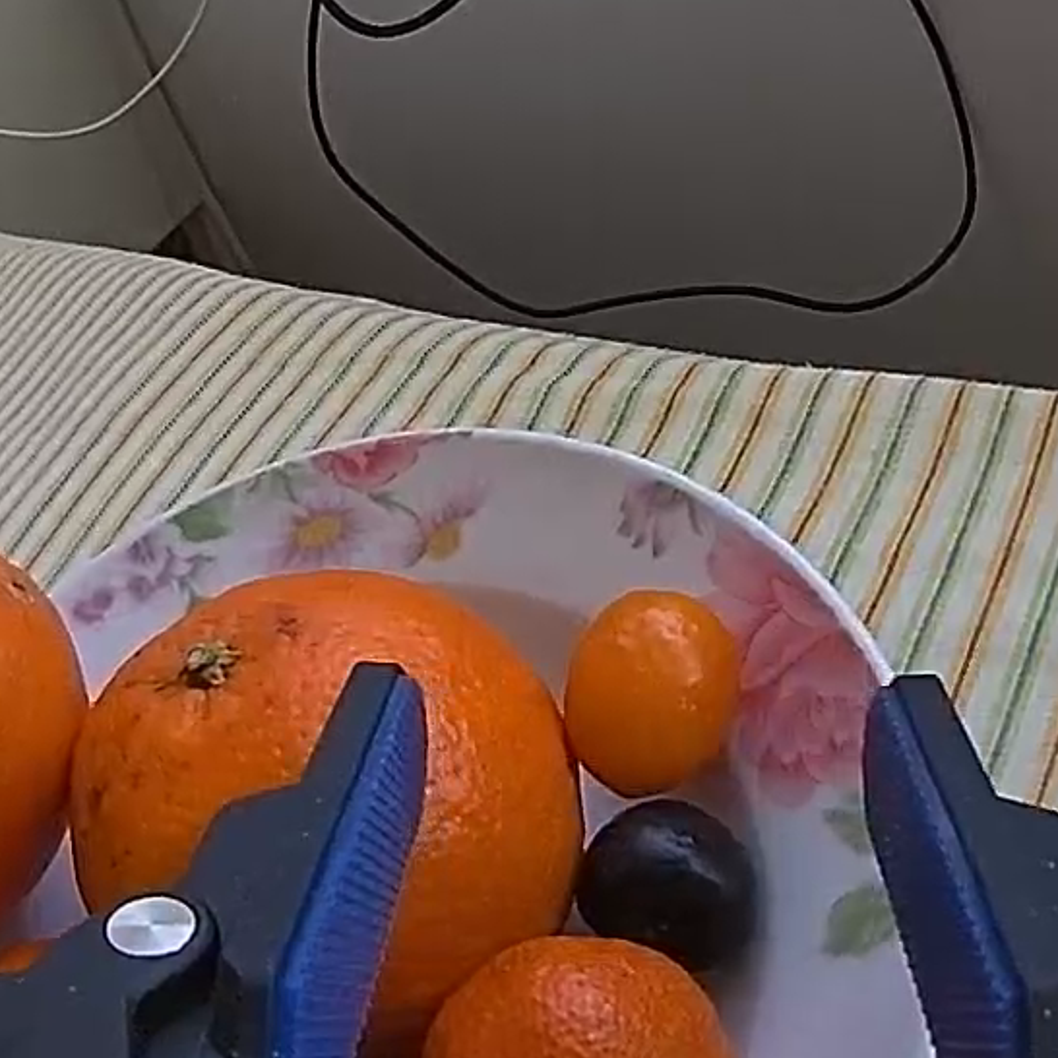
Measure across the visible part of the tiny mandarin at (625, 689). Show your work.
Physical size ≈ 2.4 cm
Edges: (566, 677), (733, 711)
Apparent size = √((733 - 566)² + (711 - 677)²) = 170 px
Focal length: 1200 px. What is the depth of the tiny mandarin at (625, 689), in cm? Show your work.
Distance = focal length × physical size / apparent size = 1200 × 2.4 / 170 = 16.9 cm
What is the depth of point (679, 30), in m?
0.428
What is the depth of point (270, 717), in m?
0.137
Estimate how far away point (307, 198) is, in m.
0.601
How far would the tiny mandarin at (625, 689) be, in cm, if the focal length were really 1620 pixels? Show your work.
Distance = focal length × physical size / apparent size = 1620 × 2.4 / 170 = 22.9 cm
